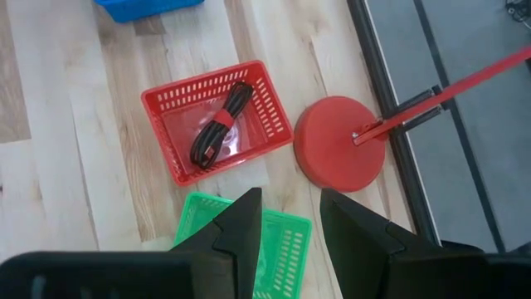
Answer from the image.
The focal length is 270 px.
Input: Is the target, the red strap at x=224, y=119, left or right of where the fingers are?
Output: left
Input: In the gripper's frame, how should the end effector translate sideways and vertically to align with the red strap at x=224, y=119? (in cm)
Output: 6.4cm left / 2.7cm down
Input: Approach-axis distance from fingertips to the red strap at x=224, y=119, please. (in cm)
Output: 24.0cm
